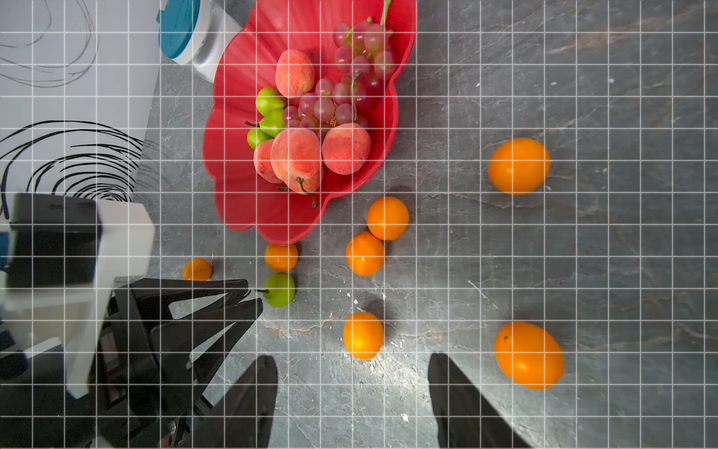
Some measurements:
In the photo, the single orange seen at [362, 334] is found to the right of the gripper.
